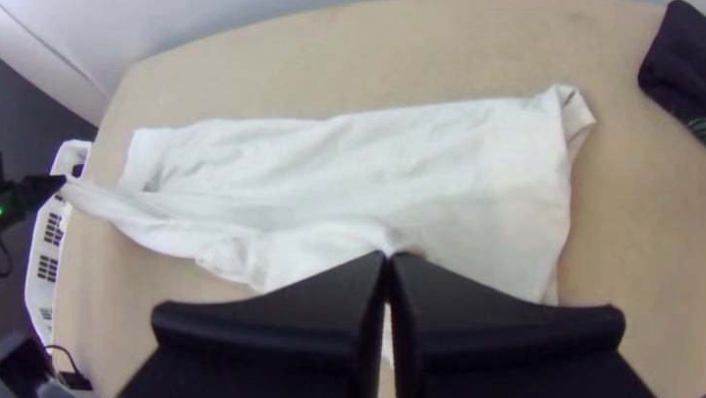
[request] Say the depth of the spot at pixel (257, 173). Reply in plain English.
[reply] Along the camera's viewing axis, the spot at pixel (257, 173) is 32.6 cm out.
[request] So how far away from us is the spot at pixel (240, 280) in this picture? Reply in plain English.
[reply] The camera is separated from the spot at pixel (240, 280) by 28.8 cm.
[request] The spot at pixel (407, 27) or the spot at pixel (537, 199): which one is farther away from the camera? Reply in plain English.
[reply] In terms of distance to the camera, between the spot at pixel (407, 27) and the spot at pixel (537, 199) the larger belongs to the spot at pixel (407, 27).
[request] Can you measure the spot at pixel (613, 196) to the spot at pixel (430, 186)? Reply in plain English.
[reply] The distance of the spot at pixel (613, 196) from the spot at pixel (430, 186) is about 14.5 cm.
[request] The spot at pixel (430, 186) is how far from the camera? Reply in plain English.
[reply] The spot at pixel (430, 186) appears at a camera distance of 24.8 cm.
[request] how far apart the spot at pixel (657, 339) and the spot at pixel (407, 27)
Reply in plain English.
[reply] From the spot at pixel (657, 339) to the spot at pixel (407, 27) it is 38.0 cm.
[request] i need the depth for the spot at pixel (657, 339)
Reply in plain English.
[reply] Looking through the camera, the spot at pixel (657, 339) is about 15.2 cm away.
